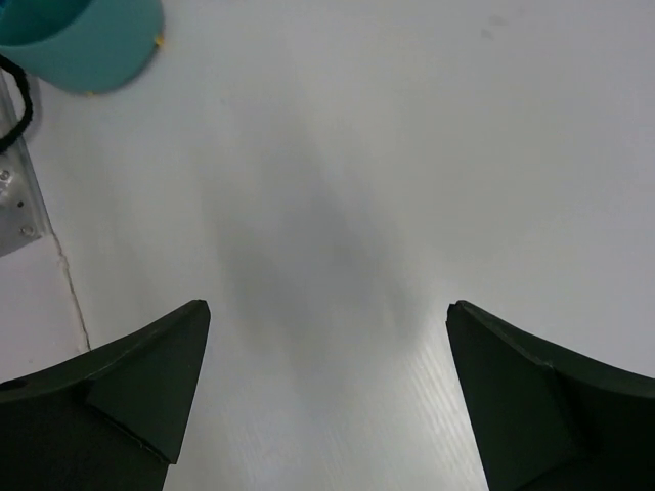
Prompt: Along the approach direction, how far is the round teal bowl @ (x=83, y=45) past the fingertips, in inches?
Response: 10.7 inches

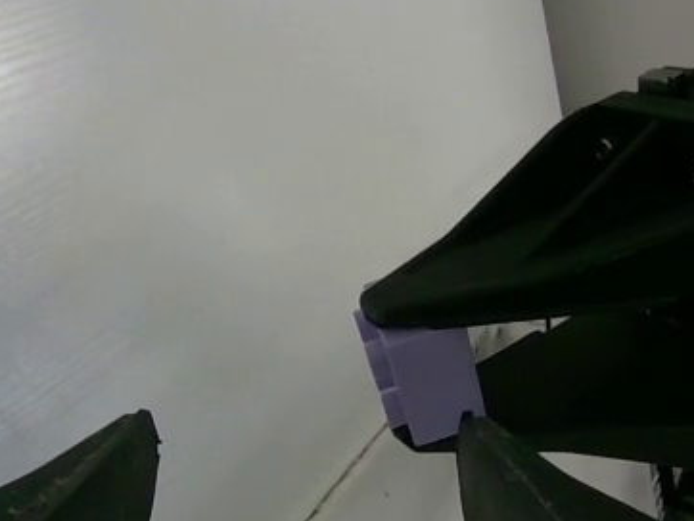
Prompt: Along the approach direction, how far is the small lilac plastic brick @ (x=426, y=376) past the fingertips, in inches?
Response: 1.0 inches

